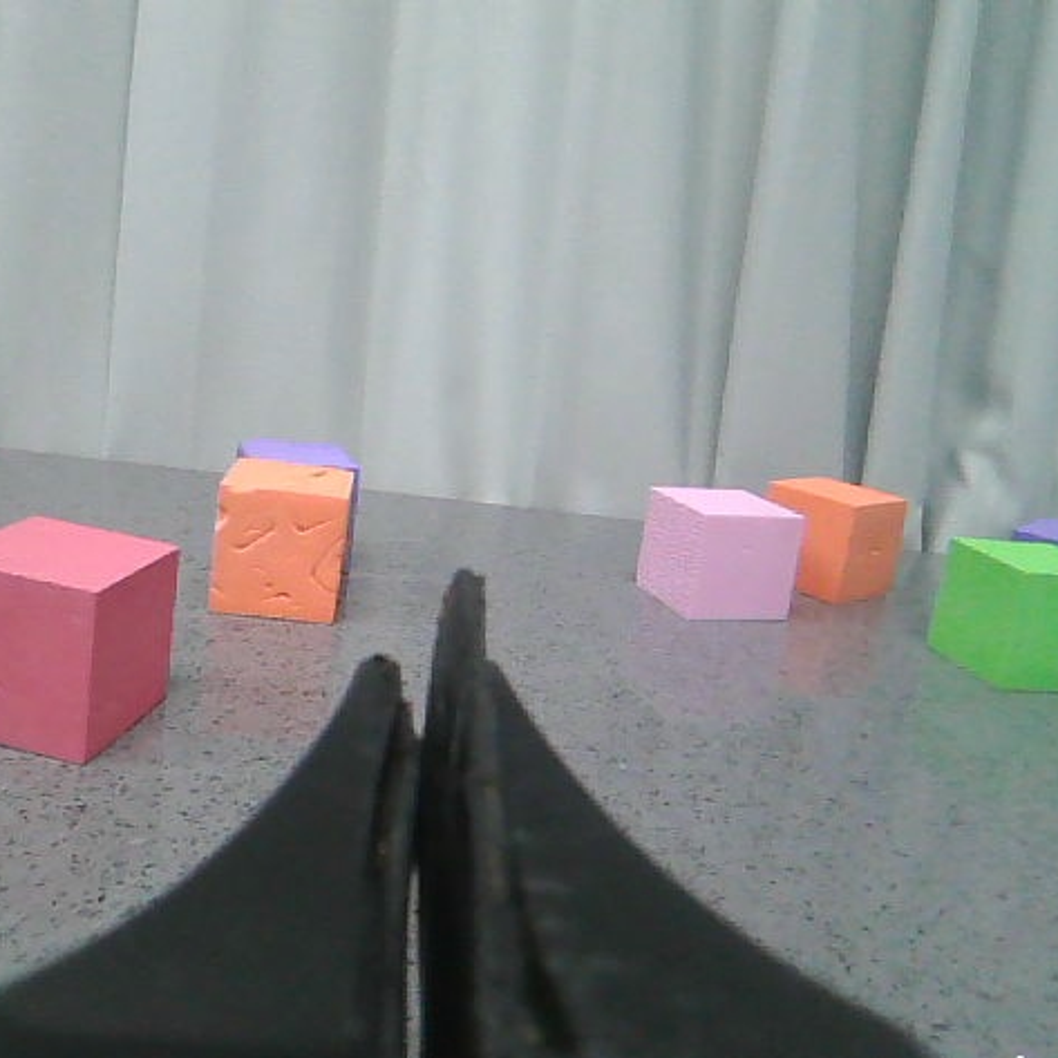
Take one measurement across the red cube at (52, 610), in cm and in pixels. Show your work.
Physical size ≈ 8.4 cm
Edges: (40, 752), (60, 522)
Apparent size = √((60 − 40)² + (752 − 522)²) = 231 px
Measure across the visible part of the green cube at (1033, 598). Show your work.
Physical size ≈ 7.9 cm
Edges: (1010, 688), (1047, 545)
Apparent size = √((1047 − 1010)² + (688 − 545)²) = 148 px
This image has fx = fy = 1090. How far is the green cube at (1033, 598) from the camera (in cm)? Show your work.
Depth = focal length × physical size / apparent size = 1090 × 7.9 / 148 = 58.2 cm
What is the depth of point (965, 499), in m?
0.815
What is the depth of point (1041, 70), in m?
0.757
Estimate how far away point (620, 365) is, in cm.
78.3
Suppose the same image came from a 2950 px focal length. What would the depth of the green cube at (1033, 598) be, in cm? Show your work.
Depth = focal length × physical size / apparent size = 2950 × 7.9 / 148 = 157.5 cm
